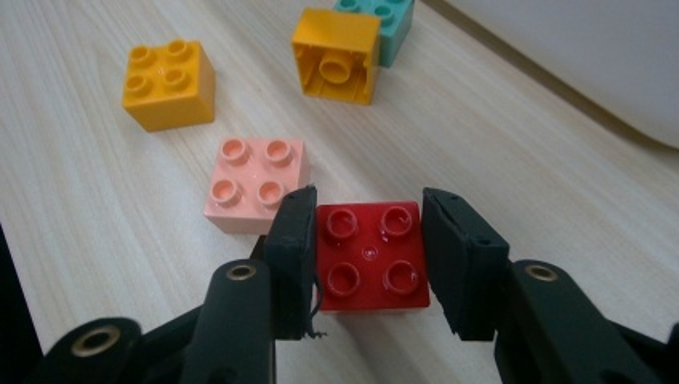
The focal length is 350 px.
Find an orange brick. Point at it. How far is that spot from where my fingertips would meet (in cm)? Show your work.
Where the fingertips would meet: at (366, 218), depth ≈ 11.2 cm
Orange brick: at (168, 85), depth ≈ 13.8 cm
Forward = object depth − fingertip depth = 13.8 − 11.2 = 2.6 cm
Right of the fingertips ≈ -7.7 cm
Down from the fingertips ≈ -5.1 cm
Distance = √(forward² + right² + down²) = √(2.6² + (-7.7)² + (-5.1)²) = 9.6 cm
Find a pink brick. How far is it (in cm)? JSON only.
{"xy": [253, 183], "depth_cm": 12.1}
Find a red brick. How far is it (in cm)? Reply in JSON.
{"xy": [369, 258], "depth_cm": 9.6}
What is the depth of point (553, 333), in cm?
5.2
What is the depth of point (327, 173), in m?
0.142
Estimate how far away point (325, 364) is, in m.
0.114
